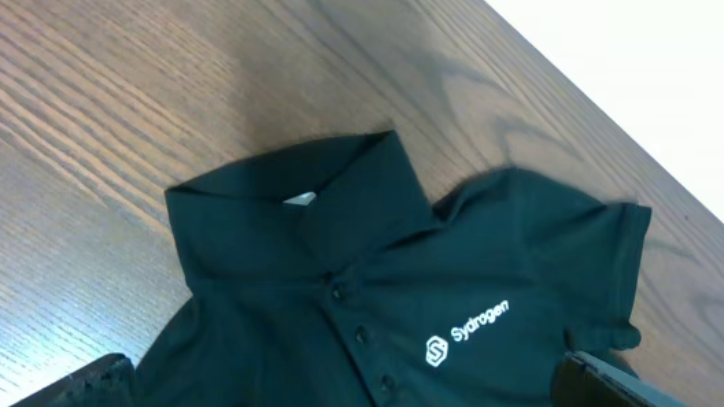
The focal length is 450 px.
How far do the fingertips need to slide left or right to match up with the sleeve? [inches] Just the number. Positive means left.
=> -9.0
side-to-side offset of the collar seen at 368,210 from fingertips
[inches] Just the number. Use signs: + is left.
=> -0.7
Would the gripper still be short of the fabric seen at 368,339 after advancing 20 inches in the direction it points? True or false?
=> False
How far to go forward till I'm level with the collar? [inches] Just the number.
=> 10.0
Report the distance the white tag lies ahead of the fingertips along the gripper's heading. [inches] Just the number.
=> 9.8
How far must the jaws travel forward to reach the level of the sleeve? [inches] Just the number.
=> 12.3
